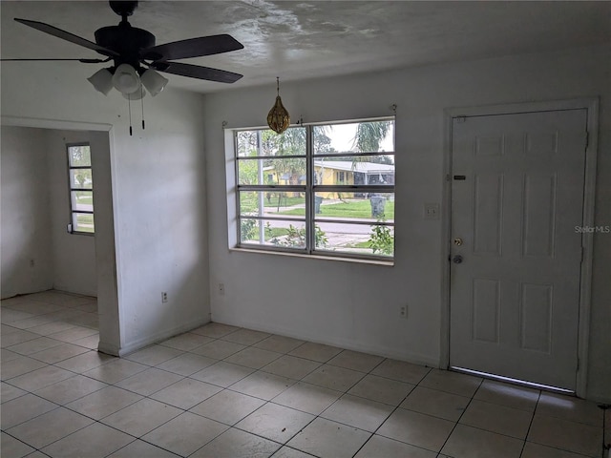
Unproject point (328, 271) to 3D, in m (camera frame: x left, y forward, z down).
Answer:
(-0.21, 4.30, 0.39)

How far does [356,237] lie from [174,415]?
82.9 inches

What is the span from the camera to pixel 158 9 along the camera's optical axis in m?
2.36

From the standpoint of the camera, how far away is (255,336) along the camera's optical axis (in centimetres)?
461

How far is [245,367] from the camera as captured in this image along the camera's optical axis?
3863 millimetres

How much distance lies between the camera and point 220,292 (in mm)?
4992

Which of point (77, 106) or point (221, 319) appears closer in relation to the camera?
point (77, 106)

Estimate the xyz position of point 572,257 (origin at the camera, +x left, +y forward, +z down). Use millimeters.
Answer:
(-1856, 3270, 196)

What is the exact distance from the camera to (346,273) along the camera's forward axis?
4203 millimetres

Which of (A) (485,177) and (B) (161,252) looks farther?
(B) (161,252)

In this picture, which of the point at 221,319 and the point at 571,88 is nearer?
the point at 571,88

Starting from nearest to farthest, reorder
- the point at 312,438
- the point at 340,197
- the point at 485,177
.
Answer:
the point at 312,438
the point at 485,177
the point at 340,197

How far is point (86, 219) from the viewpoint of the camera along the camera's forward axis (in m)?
6.14

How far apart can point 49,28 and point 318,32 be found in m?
1.45

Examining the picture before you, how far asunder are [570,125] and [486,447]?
2164 mm

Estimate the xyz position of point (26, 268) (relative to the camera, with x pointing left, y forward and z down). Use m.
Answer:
(3.73, 6.27, 0.53)

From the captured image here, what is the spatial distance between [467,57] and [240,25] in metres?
1.72

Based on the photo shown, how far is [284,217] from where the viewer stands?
4.67 meters

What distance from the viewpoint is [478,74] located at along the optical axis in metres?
3.47

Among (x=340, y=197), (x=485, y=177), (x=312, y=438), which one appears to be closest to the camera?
(x=312, y=438)

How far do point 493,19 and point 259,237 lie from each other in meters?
3.01

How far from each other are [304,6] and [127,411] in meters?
2.75

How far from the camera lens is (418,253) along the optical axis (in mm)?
3834
